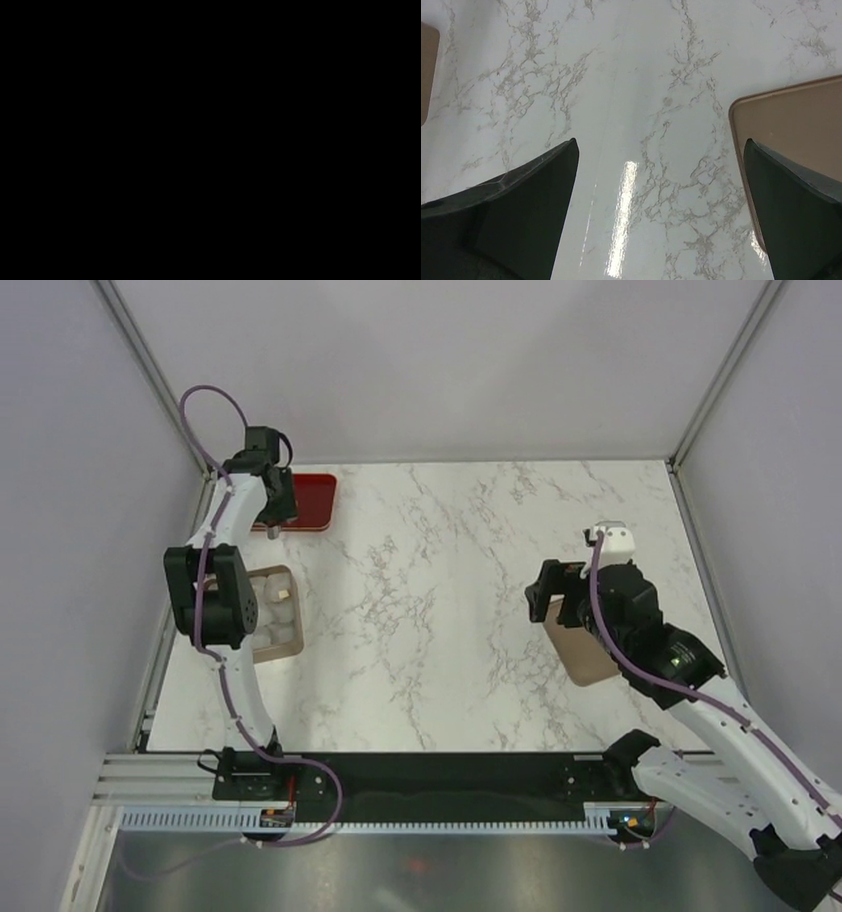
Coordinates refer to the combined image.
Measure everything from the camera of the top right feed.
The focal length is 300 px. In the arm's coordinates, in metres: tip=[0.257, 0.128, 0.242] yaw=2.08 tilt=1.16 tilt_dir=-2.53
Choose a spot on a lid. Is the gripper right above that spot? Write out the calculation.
Lid: at (825, 129)
Where the gripper would land: (704, 175)
Offset right in the image ≈ 0.144 m
Offset up in the image ≈ 0.048 m
Image right, in the arm's axes = (cos(yaw), sin(yaw)) = (cos(2.08), sin(2.08)) = (-0.487, 0.873)
Image up, in the arm's axes = (-sin(yaw), cos(yaw)) = (-0.873, -0.487)
Move = offset right × image right + offset up × image up = 0.144 × (-0.487, 0.873) + 0.048 × (-0.873, -0.487) = (-0.112, 0.102) m
Goal = tip + move = (0.257, 0.128) + (-0.112, 0.102) = (0.145, 0.230) m
Distance to move = √((-0.112)² + 0.102²) = 0.151 m
Lined up (within 0.02 m)? 0.151 ≥ 0.02, so no
